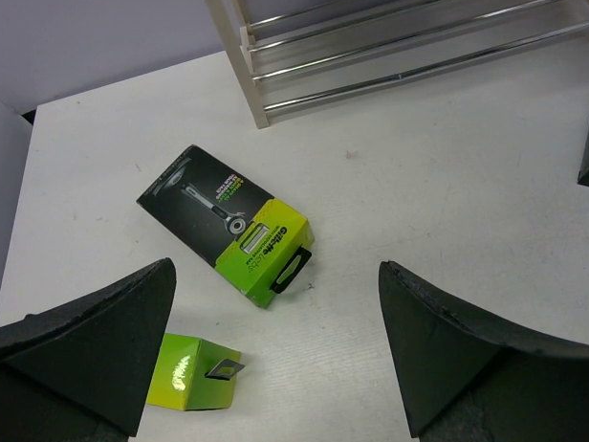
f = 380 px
Q: Of the spot at pixel x=255, y=249 and the spot at pixel x=248, y=157, which lies nearer to the camera? Answer in a sentence.
A: I'd say the spot at pixel x=255, y=249.
Q: Which one is more distant from the lens: the spot at pixel x=335, y=408 or the spot at pixel x=173, y=377? Answer in a sentence.
A: I'd go with the spot at pixel x=335, y=408.
Q: does the spot at pixel x=25, y=173 exceed 120 cm in distance from the camera
A: Nope.
Q: I'd like the distance from the camera to the spot at pixel x=179, y=37. [centimetres] Tell me briefly.
A: Estimated at 57.1 cm.
Q: What's the spatial distance between the spot at pixel x=179, y=37 and the spot at pixel x=248, y=157, in centimetres? Tell me briefly.
A: approx 24.2 cm
